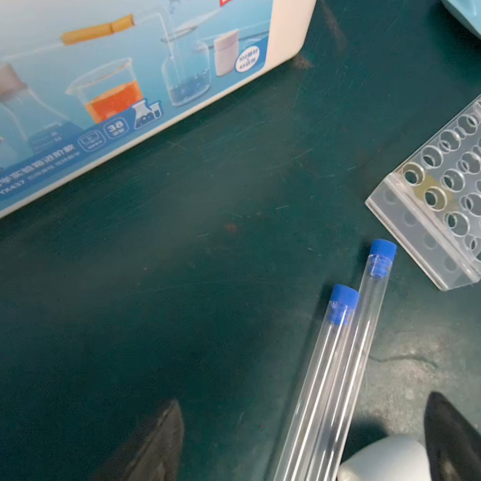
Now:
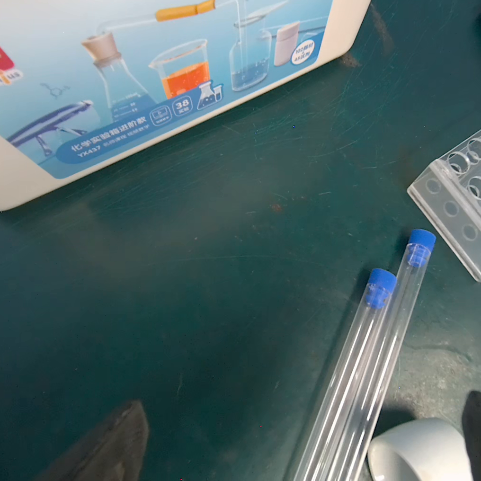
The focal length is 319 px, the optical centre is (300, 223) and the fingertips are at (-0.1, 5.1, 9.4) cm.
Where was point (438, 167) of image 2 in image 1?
[392, 182]
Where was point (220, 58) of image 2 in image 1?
[152, 75]
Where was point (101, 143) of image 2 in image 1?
[24, 177]
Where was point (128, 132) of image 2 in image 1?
[55, 162]
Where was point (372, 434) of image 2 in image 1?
[341, 457]
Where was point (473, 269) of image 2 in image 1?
[435, 277]
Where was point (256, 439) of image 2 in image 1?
[222, 477]
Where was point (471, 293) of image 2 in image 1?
[435, 298]
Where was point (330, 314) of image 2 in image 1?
[293, 336]
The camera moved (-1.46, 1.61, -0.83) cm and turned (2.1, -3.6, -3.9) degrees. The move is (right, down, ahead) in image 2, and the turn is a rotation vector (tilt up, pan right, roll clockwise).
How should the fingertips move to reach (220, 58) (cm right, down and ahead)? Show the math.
Same point in image 1: (152, 75)
Lens distortion: small
Corrected for the turn = (152, 75) rotated by (-2.1, 3.6, 3.9) degrees = (187, 84)
Disparity in x = 187 − 220 = -33 px
Pixels from centre = 187 − 300 = -113 px
Depth = (focal length × move right − pixels from centre × move ahead) / disparity = (319 × (-1.46) − (-113) × (-0.83)) / (-33) = (-465.74 − 93.79) / (-33) = -559.53 / (-33) = 17.0 cm
Right of the camera ≈ -4.2 cm
Down from the camera ≈ -8.3 cm
Offset = (right, down, depth) − fingertips = (-4.2, -8.3, 17.0) − (-0.1, 5.1, 9.4) = (-4.1, -13.4, 7.6) cm
Is that point where the fingertips would close? no
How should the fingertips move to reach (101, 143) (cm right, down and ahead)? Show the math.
Same point in image 1: (24, 177)
Lens distortion: small
Corrected for the turn = (24, 177) rotated by (-2.1, 3.6, 3.9) degrees = (62, 174)
Disparity in x = 62 − 101 = -39 px
Pixels from centre = 62 − 300 = -238 px
Depth = (focal length × move right − pixels from centre × move ahead) / disparity = (319 × (-1.46) − (-238) × (-0.83)) / (-39) = (-465.74 − 197.54) / (-39) = -663.28 / (-39) = 17.0 cm
Right of the camera ≈ -10.6 cm
Down from the camera ≈ -4.0 cm
Offset = (right, down, depth) − fingertips = (-10.6, -4.0, 17.0) − (-0.1, 5.1, 9.4) = (-10.5, -9.1, 7.6) cm
Is that point where the fingertips would close? no
